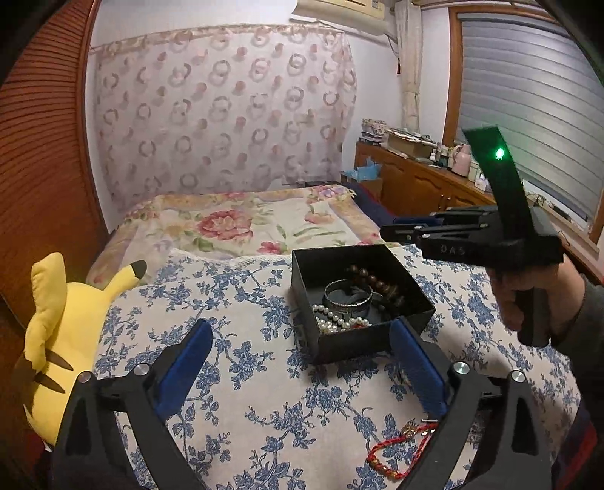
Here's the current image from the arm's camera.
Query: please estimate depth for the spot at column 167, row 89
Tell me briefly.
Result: The spot at column 167, row 89 appears at a camera distance of 124.4 cm.
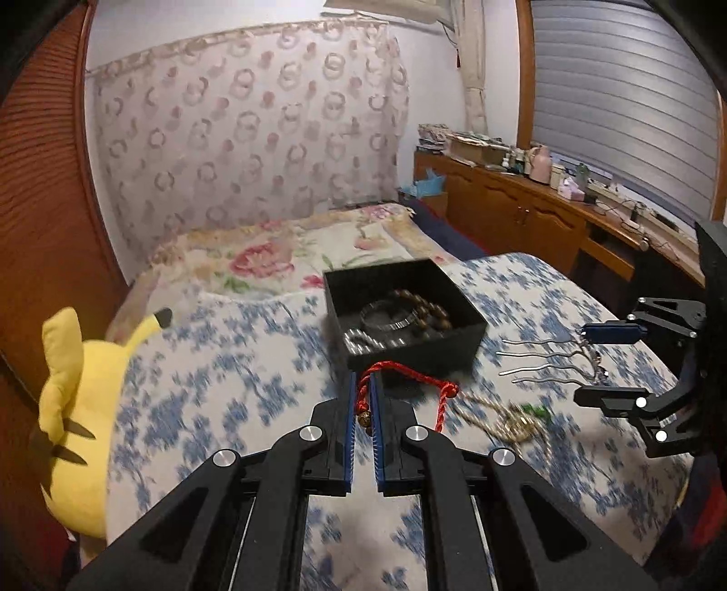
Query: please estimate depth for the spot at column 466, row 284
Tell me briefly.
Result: The spot at column 466, row 284 appears at a camera distance of 38.8 cm.
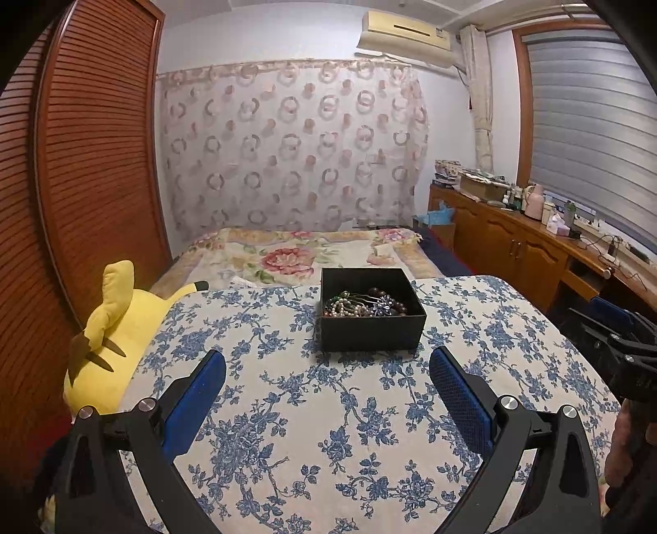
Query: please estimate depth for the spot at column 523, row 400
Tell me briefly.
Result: The spot at column 523, row 400 appears at a camera distance of 21.6 cm.
